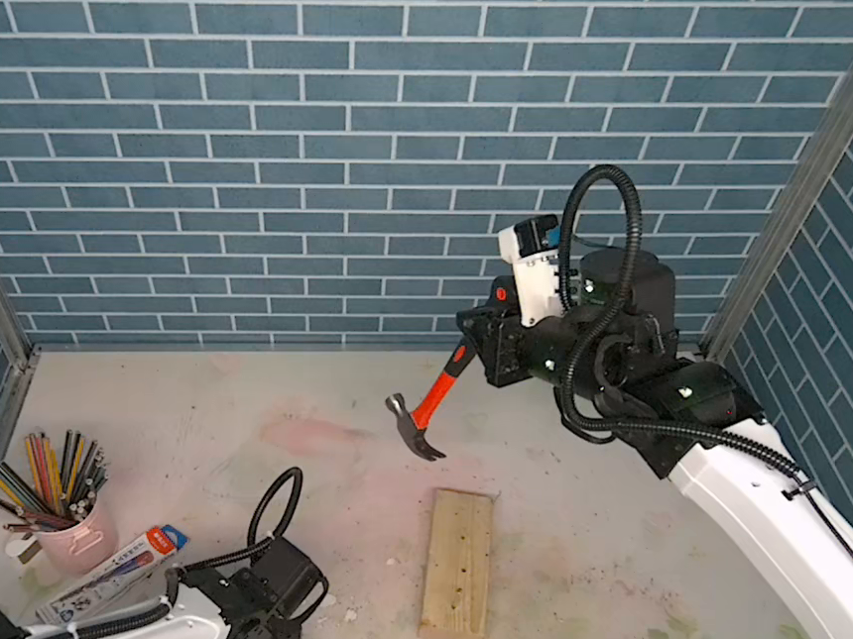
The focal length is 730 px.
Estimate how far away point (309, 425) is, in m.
1.138
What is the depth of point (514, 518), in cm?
102.9
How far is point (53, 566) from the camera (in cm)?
96.2
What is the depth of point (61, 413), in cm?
114.4
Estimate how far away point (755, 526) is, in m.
0.483
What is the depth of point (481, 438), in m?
1.127
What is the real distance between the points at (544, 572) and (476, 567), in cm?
10.7
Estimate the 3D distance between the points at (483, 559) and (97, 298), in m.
0.736
